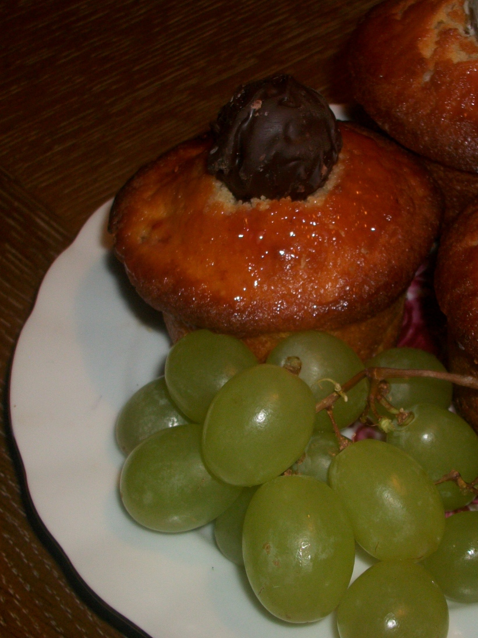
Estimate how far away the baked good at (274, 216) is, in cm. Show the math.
Edges: (109, 216), (441, 216)
Physical size ≈ 8.5 cm
Size in pixels = 441 − 109 = 332 px
Focal length ≈ 930 px
Distance = focal length × physical size / size in pixels = 930 × 8.5 / 332 = 23.8 cm
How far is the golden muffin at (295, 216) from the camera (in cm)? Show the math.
Edges: (108, 220), (440, 220)
Physical size ≈ 8.5 cm
Size in pixels = 440 − 108 = 332 px
Distance = focal length × physical size / size in pixels = 930 × 8.5 / 332 = 23.8 cm
